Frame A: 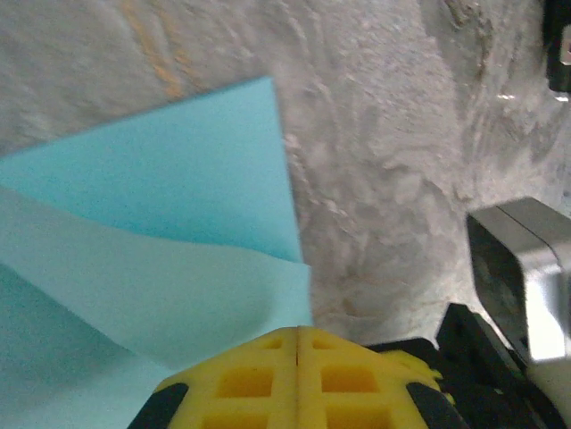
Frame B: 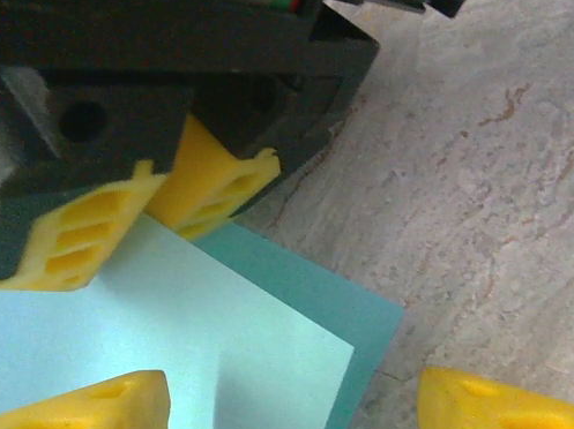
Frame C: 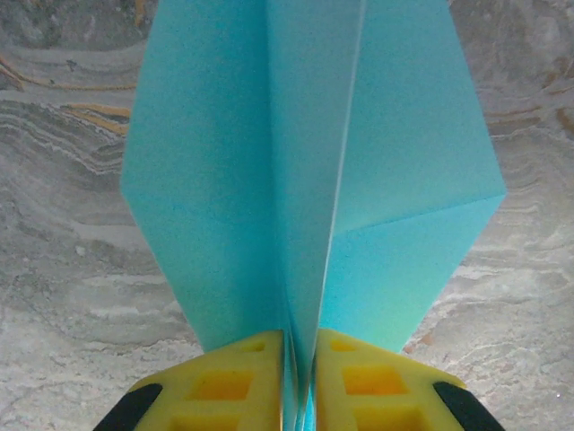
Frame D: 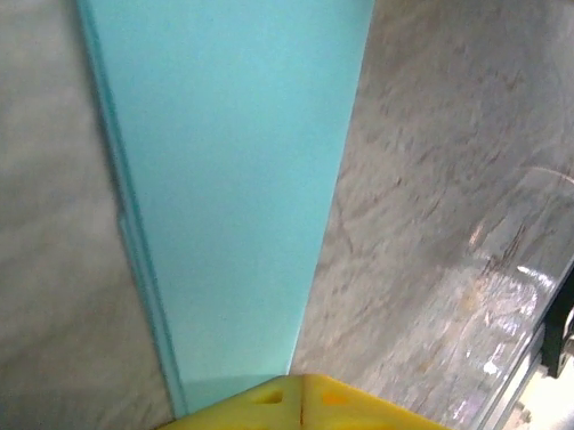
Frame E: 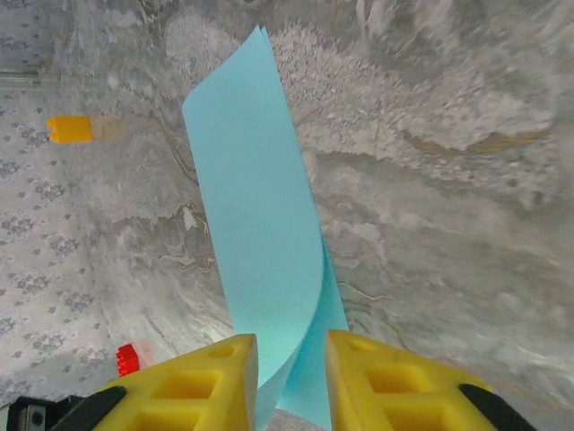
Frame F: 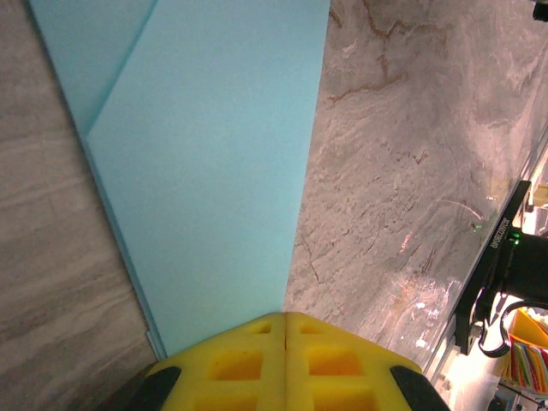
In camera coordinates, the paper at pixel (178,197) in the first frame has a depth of 87 millimeters.
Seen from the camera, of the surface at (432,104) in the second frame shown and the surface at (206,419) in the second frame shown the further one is the surface at (432,104) in the second frame shown.
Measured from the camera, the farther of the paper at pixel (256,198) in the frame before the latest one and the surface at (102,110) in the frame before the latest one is the surface at (102,110) in the frame before the latest one.
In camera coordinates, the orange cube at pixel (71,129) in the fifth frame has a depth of 432 millimeters.
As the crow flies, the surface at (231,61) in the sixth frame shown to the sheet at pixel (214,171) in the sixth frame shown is 22 millimeters.
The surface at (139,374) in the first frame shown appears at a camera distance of 90 millimeters.
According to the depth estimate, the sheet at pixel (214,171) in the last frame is 67 millimeters from the camera.
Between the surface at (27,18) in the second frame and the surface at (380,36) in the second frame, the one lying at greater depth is the surface at (380,36) in the second frame.
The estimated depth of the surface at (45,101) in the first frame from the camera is 63 millimeters.
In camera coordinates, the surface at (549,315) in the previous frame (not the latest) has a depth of 92 millimeters.
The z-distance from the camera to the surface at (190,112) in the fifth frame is 227 millimeters.
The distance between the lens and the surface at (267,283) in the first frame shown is 112 millimeters.
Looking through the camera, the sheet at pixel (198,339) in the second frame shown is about 102 millimeters away.
